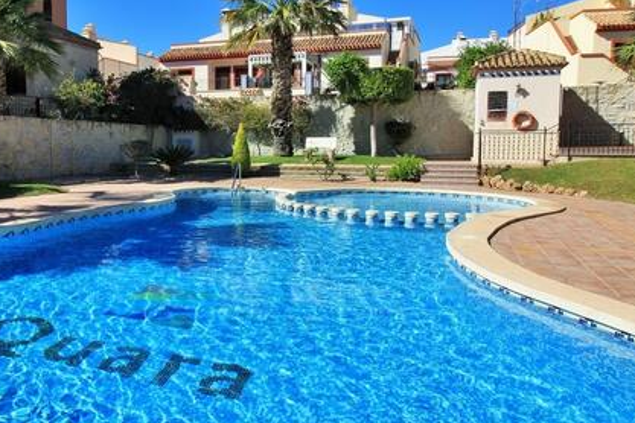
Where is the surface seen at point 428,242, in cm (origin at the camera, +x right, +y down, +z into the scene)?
(198, 56, 1106)

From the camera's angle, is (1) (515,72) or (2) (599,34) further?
(2) (599,34)

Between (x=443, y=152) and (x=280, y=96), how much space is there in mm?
8557

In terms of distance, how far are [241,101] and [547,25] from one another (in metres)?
19.4

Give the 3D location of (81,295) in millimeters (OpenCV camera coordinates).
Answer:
(-3157, 1129, 7064)

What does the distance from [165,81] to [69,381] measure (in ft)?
79.4

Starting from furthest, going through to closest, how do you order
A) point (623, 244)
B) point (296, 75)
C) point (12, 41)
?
point (296, 75) → point (12, 41) → point (623, 244)

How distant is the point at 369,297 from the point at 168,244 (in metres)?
4.71

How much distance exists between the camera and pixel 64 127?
20.0 metres

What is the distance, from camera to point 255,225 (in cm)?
1292

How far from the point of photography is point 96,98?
22364 mm

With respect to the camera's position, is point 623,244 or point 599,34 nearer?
point 623,244

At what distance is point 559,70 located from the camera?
2308cm

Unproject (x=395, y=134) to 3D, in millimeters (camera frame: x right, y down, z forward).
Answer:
(3494, -3739, 27648)

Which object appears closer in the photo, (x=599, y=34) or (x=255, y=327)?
(x=255, y=327)

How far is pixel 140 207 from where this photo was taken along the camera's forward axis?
14021mm

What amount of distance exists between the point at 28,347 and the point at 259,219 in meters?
8.73

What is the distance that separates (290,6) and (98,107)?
923 cm

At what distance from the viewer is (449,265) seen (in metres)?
9.01

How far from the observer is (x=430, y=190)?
1790cm

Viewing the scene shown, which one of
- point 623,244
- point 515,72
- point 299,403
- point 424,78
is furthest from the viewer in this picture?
point 424,78

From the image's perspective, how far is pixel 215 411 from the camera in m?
4.43

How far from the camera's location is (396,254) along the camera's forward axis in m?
10.0
